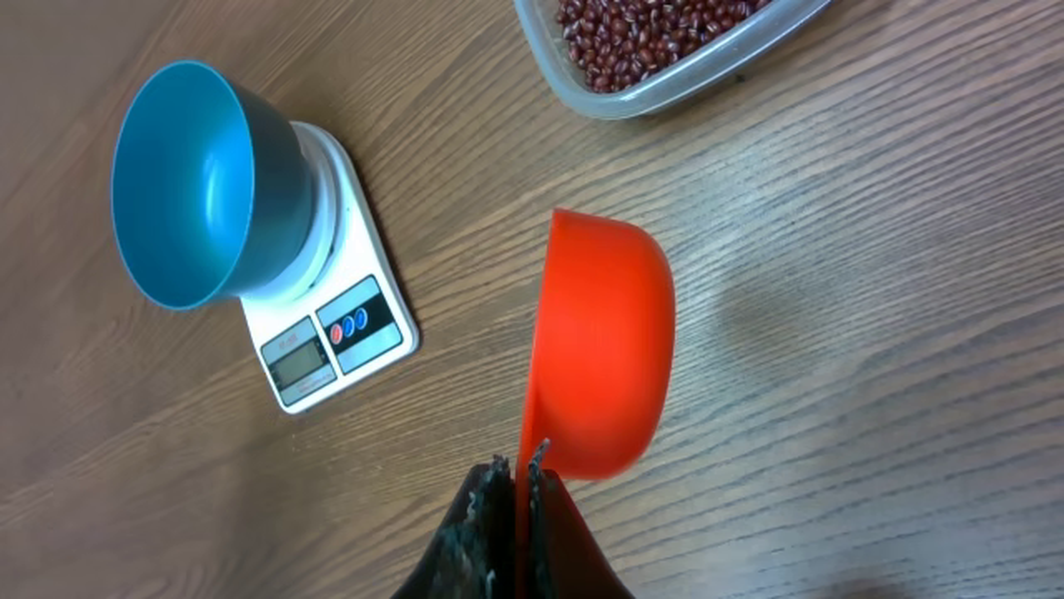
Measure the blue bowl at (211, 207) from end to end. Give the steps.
Real span ≈ 16.1 cm
Edge pixels: (173, 63), (237, 295)
Span in pixels = sqrt((237 - 173)^2 + (295 - 63)^2) = 241 px
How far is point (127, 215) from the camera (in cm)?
40.2
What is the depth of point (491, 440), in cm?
36.8
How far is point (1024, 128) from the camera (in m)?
0.238
